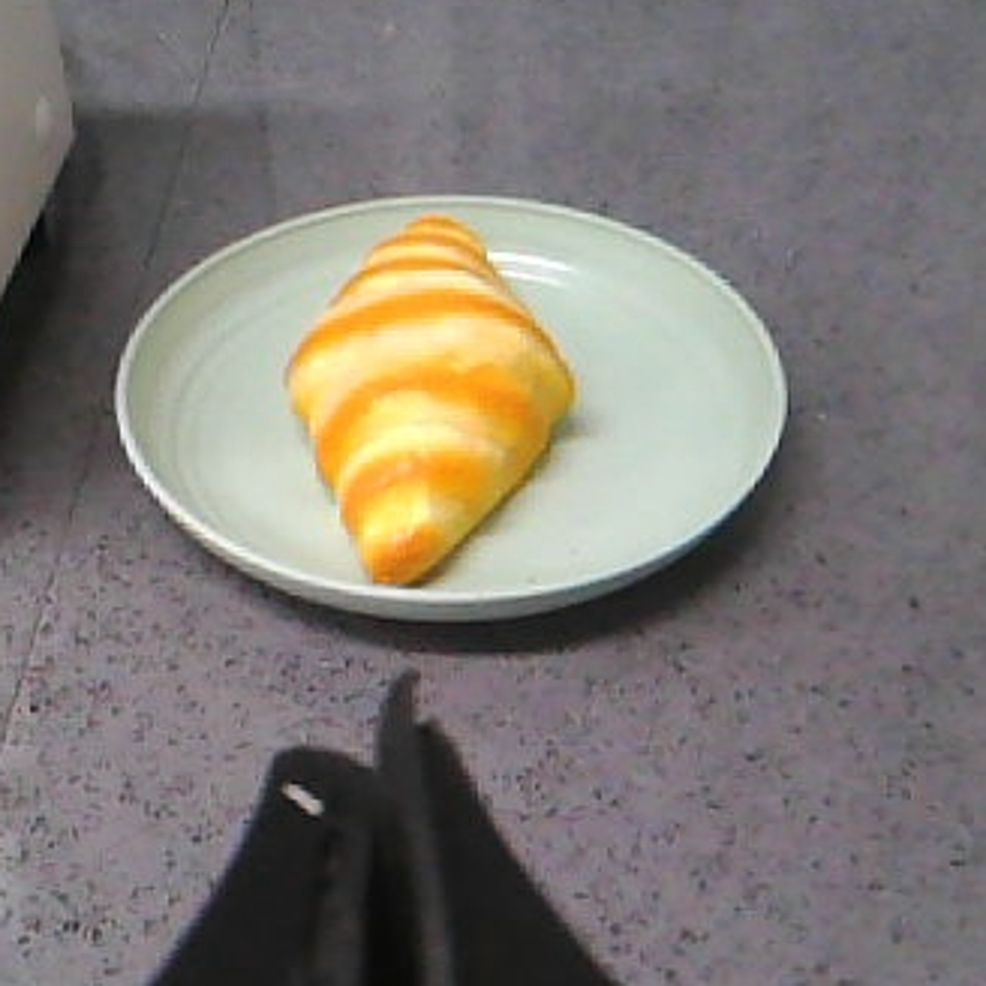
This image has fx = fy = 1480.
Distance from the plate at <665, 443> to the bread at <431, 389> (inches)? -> About 3 inches, straight-line.
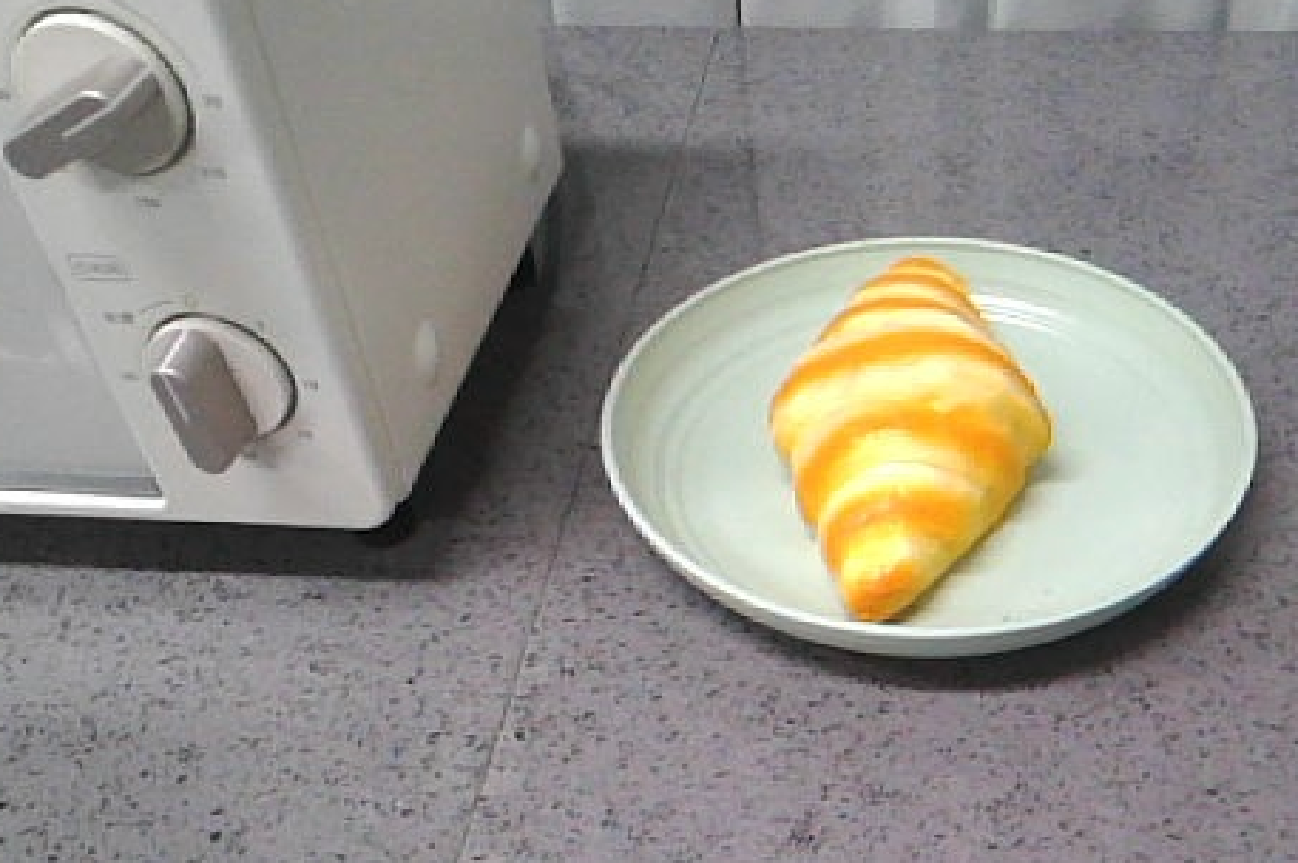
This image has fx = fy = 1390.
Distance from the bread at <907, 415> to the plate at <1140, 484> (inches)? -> About 3 inches, straight-line.
